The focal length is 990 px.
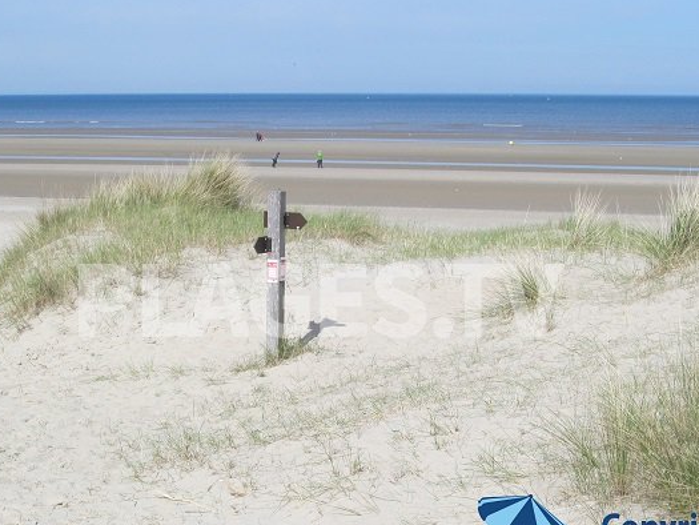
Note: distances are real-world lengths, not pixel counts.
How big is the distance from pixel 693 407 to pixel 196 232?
21.8 ft

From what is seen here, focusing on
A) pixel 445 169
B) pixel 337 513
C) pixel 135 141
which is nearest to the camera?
pixel 337 513

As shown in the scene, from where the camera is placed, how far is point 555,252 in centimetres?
935

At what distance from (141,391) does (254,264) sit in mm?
2547

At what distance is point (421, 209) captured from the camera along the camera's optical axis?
1958 centimetres

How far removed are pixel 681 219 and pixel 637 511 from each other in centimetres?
470

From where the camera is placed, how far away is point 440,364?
7.28 meters

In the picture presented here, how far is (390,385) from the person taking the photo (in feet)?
22.7

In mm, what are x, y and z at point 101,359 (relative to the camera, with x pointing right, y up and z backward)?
(-2156, -840, -8570)

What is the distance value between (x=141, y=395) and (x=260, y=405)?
118 centimetres

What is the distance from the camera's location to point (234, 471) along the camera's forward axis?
5638 mm

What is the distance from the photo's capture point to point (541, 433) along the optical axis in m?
5.32

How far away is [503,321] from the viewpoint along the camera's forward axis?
8.12 m

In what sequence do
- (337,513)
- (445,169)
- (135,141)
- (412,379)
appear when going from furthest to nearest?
(135,141), (445,169), (412,379), (337,513)

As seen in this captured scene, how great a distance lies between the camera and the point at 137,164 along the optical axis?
1287 inches

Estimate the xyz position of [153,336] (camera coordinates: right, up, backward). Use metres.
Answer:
(-1.75, -0.66, -8.83)

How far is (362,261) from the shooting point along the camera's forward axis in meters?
10.2

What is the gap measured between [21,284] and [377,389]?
4.67 meters

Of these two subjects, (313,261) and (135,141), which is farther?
(135,141)

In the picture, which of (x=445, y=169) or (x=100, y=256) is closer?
(x=100, y=256)

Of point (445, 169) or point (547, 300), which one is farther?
point (445, 169)

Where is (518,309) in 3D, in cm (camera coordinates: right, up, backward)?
(139, -39, -819)

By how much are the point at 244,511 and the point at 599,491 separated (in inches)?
71.4
